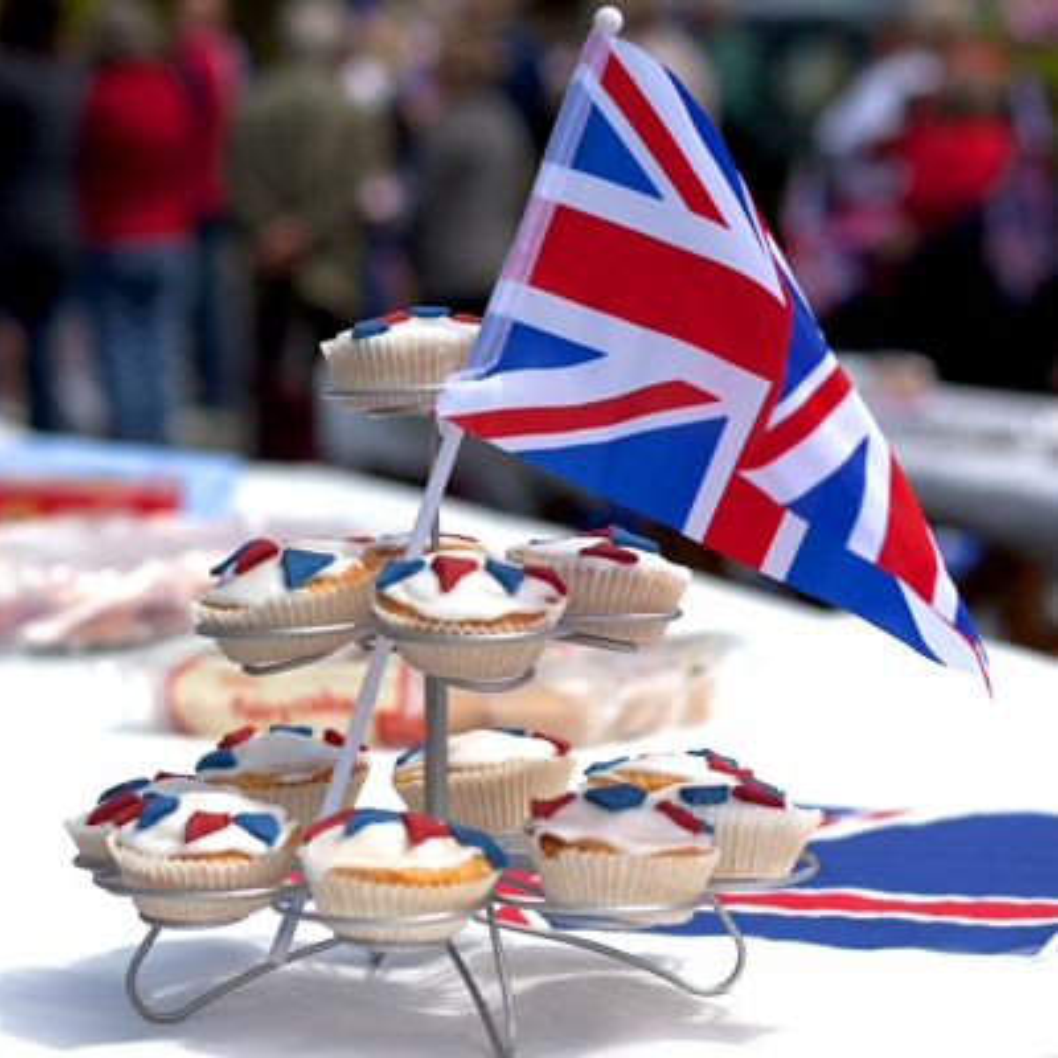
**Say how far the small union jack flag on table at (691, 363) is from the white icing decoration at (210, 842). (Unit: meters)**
roughly 0.254m

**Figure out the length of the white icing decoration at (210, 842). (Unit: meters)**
I'd say 0.066m.

